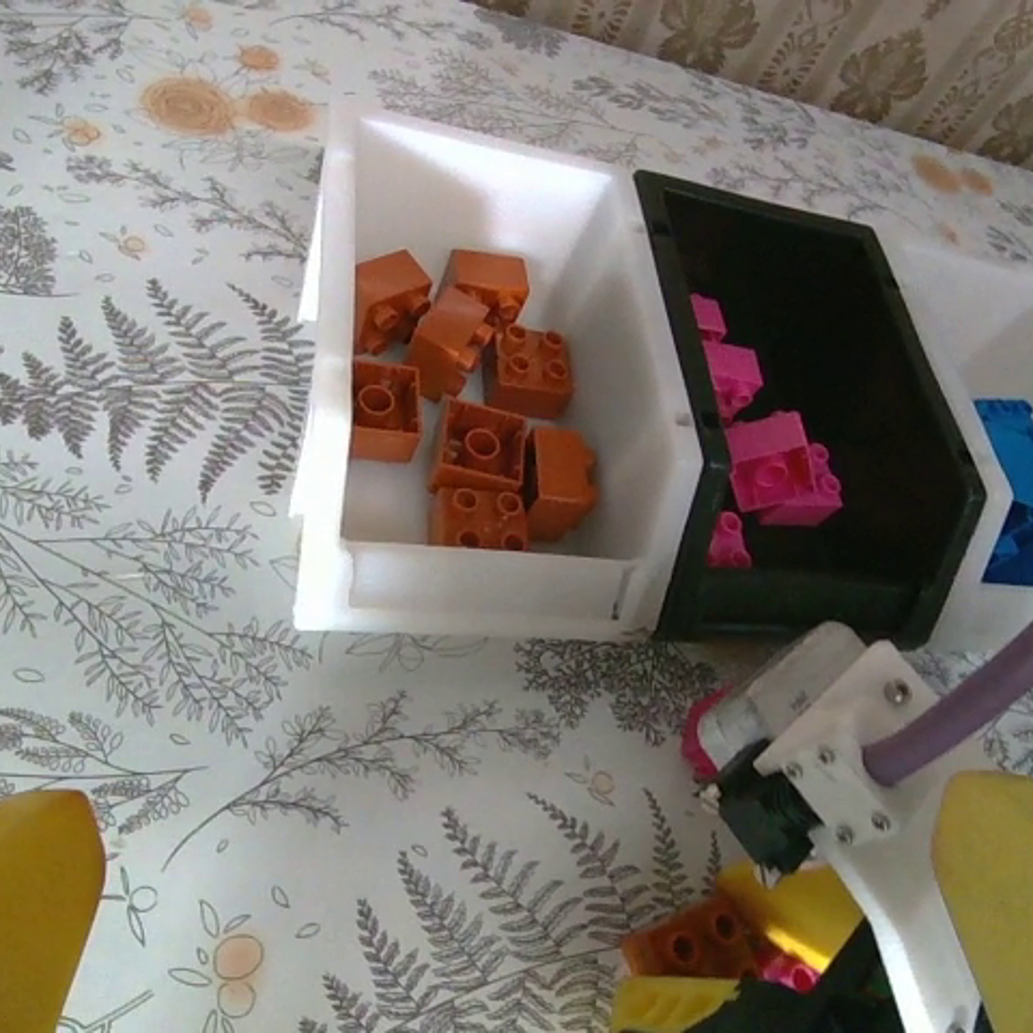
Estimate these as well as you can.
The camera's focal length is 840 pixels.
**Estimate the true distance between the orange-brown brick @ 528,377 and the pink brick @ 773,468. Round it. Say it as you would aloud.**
eleven centimetres

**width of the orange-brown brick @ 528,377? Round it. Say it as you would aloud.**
four centimetres

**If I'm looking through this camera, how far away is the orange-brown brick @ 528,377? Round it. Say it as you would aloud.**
thirty-four centimetres

